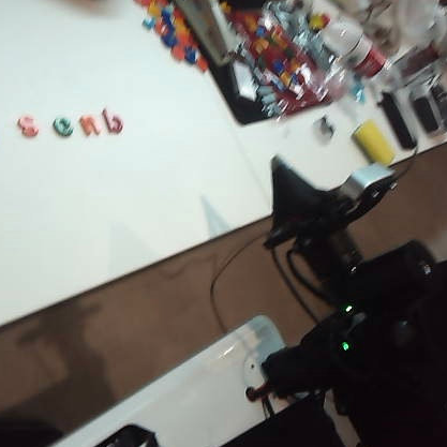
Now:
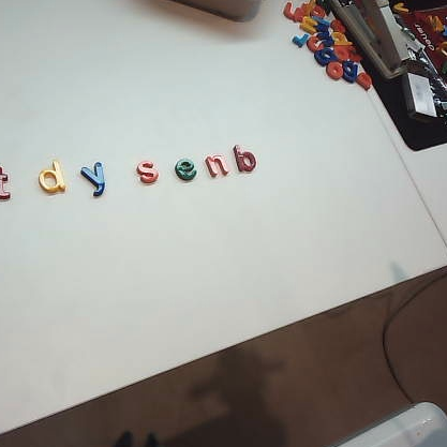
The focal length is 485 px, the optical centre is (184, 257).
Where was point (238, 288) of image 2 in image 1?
[114, 231]
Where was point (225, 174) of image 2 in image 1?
[97, 133]
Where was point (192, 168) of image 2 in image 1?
[68, 126]
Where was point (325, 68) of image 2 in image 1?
[170, 50]
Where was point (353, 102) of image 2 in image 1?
[193, 81]
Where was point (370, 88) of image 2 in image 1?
[206, 71]
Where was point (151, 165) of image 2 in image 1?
[32, 120]
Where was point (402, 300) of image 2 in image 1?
[224, 262]
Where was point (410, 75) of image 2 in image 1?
[234, 64]
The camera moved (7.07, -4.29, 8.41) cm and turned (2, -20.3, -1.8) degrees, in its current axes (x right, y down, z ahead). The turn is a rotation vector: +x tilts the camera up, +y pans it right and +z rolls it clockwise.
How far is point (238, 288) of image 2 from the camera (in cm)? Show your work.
Same point in image 1: (114, 231)
Lens distortion: small
Without the rotation = (114, 231) rotated by (-2, 20.3, 1.8) degrees = (288, 248)
Disparity in x = 288 - 238 = 50 px
Pixels from centre = 288 - 184 = 104 px
Depth = (focal length * move right - pixels from centre * move ahead) / disparity = (485 * 7.07 - 104 * 8.41) / 50 = (3428.95 - 874.64) / 50 = 2554.31 / 50 = 51.1 cm
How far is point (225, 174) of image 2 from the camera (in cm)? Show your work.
Same point in image 1: (97, 133)
Lens distortion: small
Without the rotation = (97, 133) rotated by (-2, 20.3, 1.8) degrees = (274, 151)
Disparity in x = 274 - 225 = 49 px
Pixels from centre = 274 - 184 = 90 px
Depth = (focal length * move right - pixels from centre * move ahead) / disparity = (485 * 7.07 - 90 * 8.41) / 49 = (3428.95 - 756.9) / 49 = 2672.05 / 49 = 54.5 cm
